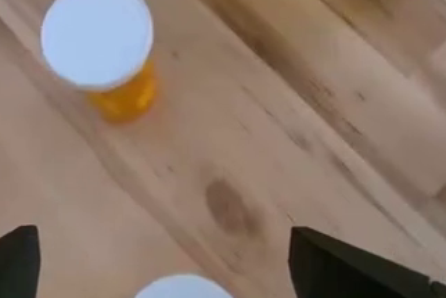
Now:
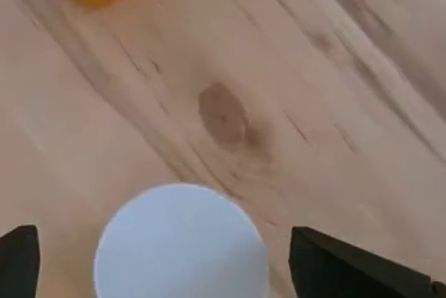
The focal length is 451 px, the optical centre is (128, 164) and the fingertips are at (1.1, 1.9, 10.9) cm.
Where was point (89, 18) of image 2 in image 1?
[116, 131]
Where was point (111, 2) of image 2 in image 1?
[134, 118]
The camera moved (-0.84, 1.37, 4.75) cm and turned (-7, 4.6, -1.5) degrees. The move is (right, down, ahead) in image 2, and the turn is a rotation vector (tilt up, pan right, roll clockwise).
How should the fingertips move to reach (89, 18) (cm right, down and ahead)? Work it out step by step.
Match in image 1: (116, 131)
Lens distortion: small
Corrected for the turn = (116, 131) rotated by (7, -4.6, 1.5) degrees = (81, 74)
Disparity in y = 74 - 18 = 56 px
Pixels from centre = 74 - 164 = -90 px
Depth = (focal length · move down - pixels from centre · move ahead) / disparity = (451 · 1.37 - (-90) · 4.75) / 56 = (617.87 - (-427.5)) / 56 = 1045.37 / 56 = 18.7 cm
Right of the camera = (x - centre x) · depth / focal length = (89 - 128) · 18.7 / 451 = -1.6 cm
Down from the camera = (y - centre y) · depth / focal length = (18 - 164) · 18.7 / 451 = -6.1 cm
Offset = (right, down, depth) - fingertips = (-1.6, -6.1, 18.7) - (1.1, 1.9, 10.9) = (-2.7, -8.0, 7.8) cm
Between the fingers? no
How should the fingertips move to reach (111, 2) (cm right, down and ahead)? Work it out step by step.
Match in image 1: (134, 118)
Lens distortion: small
Corrected for the turn = (134, 118) rotated by (7, -4.6, 1.5) degrees = (99, 61)
Disparity in y = 61 - 2 = 59 px
Pixels from centre = 61 - 164 = -103 px
Depth = (focal length · move down - pixels from centre · move ahead) / disparity = (451 · 1.37 - (-103) · 4.75) / 59 = (617.87 - (-489.25)) / 59 = 1107.12 / 59 = 18.8 cm
Right of the camera = (x - centre x) · depth / focal length = (111 - 128) · 18.8 / 451 = -0.7 cm
Down from the camera = (y - centre y) · depth / focal length = (2 - 164) · 18.8 / 451 = -6.8 cm
Offset = (right, down, depth) - fingertips = (-0.7, -6.8, 18.8) - (1.1, 1.9, 10.9) = (-1.8, -8.7, 7.9) cm
Between the fingers? no
